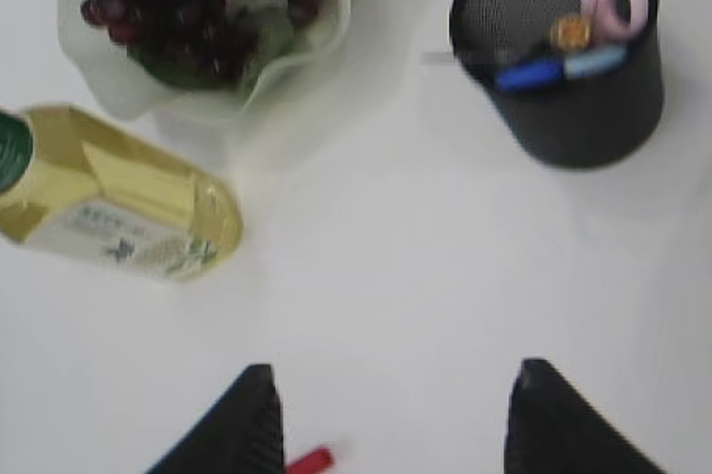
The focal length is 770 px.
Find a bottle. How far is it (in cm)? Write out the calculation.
Position in the image: (58, 180)
Edge pixels: (43, 249), (78, 108)
Apparent size = sqrt((78 - 43)**2 + (249 - 108)**2) = 145 px
Real size ~ 6.7 cm
Depth = focal length * real size / apparent size = 770 * 6.7 / 145 = 35.6 cm
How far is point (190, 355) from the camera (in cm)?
44.4
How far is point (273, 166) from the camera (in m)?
0.46
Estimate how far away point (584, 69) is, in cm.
28.9
